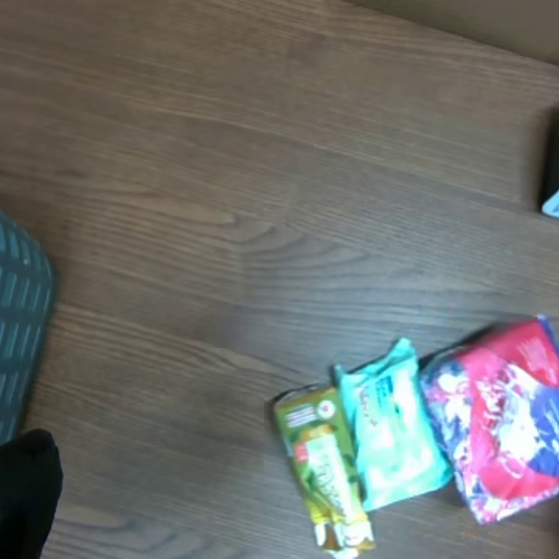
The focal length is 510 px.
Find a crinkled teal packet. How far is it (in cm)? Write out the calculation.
Position in the image: (404, 468)
Edge pixels: (369, 363), (410, 495)
Size in pixels = √((410 - 369)² + (495 - 363)²) = 138 px
Real size ≈ 11.7 cm
Distance from the camera = focal length × real size / size in pixels = 510 × 11.7 / 138 = 43.2 cm
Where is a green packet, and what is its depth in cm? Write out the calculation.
Position in the image: (308, 410)
Edge pixels: (298, 482), (353, 464)
Size in pixels = √((353 - 298)² + (482 - 464)²) = 58 px
Real size ≈ 4.7 cm
Distance from the camera = focal length × real size / size in pixels = 510 × 4.7 / 58 = 41.3 cm
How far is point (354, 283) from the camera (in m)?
0.479
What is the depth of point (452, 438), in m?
0.416
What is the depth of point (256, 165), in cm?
49.0
